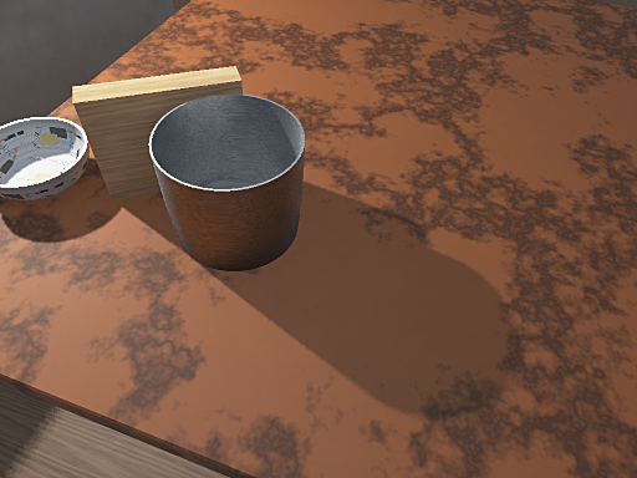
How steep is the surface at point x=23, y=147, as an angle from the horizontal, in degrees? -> 51 deg.
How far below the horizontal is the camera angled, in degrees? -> 50 deg.
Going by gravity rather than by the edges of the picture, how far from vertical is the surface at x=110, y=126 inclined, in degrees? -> 0 deg.
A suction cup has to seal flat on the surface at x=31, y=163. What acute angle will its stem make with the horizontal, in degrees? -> 90 deg.
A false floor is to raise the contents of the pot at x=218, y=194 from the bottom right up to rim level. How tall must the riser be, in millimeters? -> 110mm.
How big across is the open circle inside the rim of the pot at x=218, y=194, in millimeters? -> 137mm.
